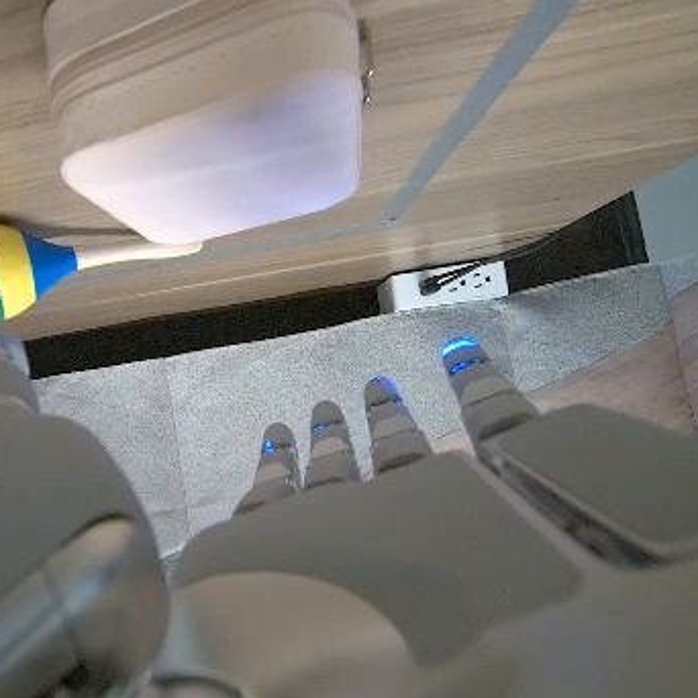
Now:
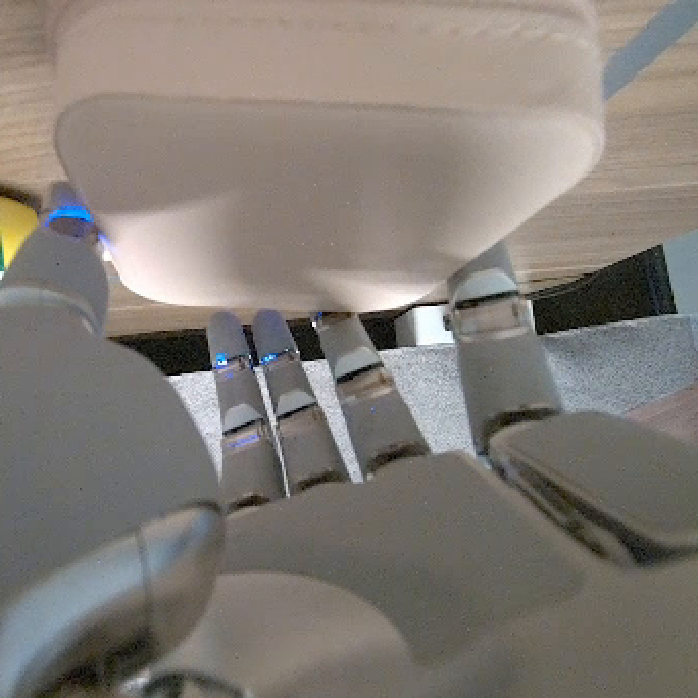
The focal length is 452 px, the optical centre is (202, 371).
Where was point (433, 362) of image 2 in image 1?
[411, 326]
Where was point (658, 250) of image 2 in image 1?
[624, 200]
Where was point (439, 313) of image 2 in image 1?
[414, 279]
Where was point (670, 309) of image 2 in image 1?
[641, 257]
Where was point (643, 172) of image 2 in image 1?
[559, 149]
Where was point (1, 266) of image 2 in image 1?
out of view
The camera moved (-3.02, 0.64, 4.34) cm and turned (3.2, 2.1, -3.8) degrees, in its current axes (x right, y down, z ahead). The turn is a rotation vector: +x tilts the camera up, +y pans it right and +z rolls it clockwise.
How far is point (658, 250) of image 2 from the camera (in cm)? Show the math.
In image 1: (624, 200)
Lens distortion: small, but non-square pixels can throw off triangulation
Depth ≈ 56.0 cm
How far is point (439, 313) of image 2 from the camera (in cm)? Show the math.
In image 1: (414, 279)
Lens distortion: small, but non-square pixels can throw off triangulation
Depth ≈ 55.2 cm
